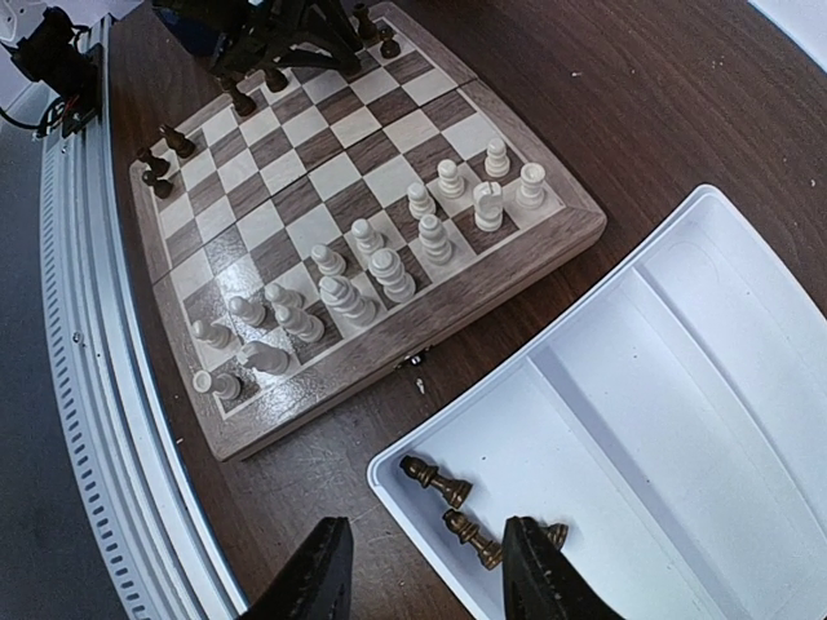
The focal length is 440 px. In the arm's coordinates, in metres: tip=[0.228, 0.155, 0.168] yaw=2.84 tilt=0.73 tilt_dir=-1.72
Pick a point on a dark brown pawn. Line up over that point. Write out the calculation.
Dark brown pawn: pixel (455, 491)
Where the gripper would land: (463, 484)
Gap right in the image ≈ -0.004 m
Gap up in the image ≈ -0.004 m
Image right, in the arm's axes = (cos(yaw), sin(yaw)) = (cos(2.84), sin(2.84)) = (-0.955, 0.297)
Image up, in the arm's axes = (-sin(yaw), cos(yaw)) = (-0.297, -0.955)
Move = gap right × image right + gap up × image up = -0.004 × (-0.955, 0.297) + (-0.004) × (-0.297, -0.955) = (0.005, 0.003) m
New position = tip + move = (0.228, 0.155) + (0.005, 0.003) = (0.233, 0.158) m
Distance to move = √(0.005² + 0.003²) = 0.006 m
Lined up before the move (within 0.02 m)? 0.006 < 0.02, so yes
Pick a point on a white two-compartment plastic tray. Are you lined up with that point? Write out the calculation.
White two-compartment plastic tray: pixel (655, 425)
Where the gripper would land: (463, 484)
Gap right in the image ≈ 0.116 m
Gap up in the image ≈ 0.024 m
Image right, in the arm's axes = (cos(yaw), sin(yaw)) = (cos(2.84), sin(2.84)) = (-0.955, 0.297)
Image up, in the arm's axes = (-sin(yaw), cos(yaw)) = (-0.297, -0.955)
Move = gap right × image right + gap up × image up = 0.116 × (-0.955, 0.297) + 0.024 × (-0.297, -0.955) = (-0.118, 0.012) m
New position = tip + move = (0.228, 0.155) + (-0.118, 0.012) = (0.110, 0.167) m
Distance to move = √((-0.118)² + 0.012²) = 0.119 m
Lined up (within 0.02 m)? 0.119 ≥ 0.02, so no
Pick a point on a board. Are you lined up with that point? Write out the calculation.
Board: pixel (277, 181)
Where the gripper would land: (463, 484)
Gap right in the image ≈ -0.121 m
Gap up in the image ≈ 0.199 m
Image right, in the arm's axes = (cos(yaw), sin(yaw)) = (cos(2.84), sin(2.84)) = (-0.955, 0.297)
Image up, in the arm's axes = (-sin(yaw), cos(yaw)) = (-0.297, -0.955)
Move = gap right × image right + gap up × image up = -0.121 × (-0.955, 0.297) + 0.199 × (-0.297, -0.955) = (0.056, -0.226) m
New position = tip + move = (0.228, 0.155) + (0.056, -0.226) = (0.284, -0.071) m
Distance to move = √(0.056² + (-0.226)²) = 0.233 m
Lined up (within 0.02 m)? 0.233 ≥ 0.02, so no
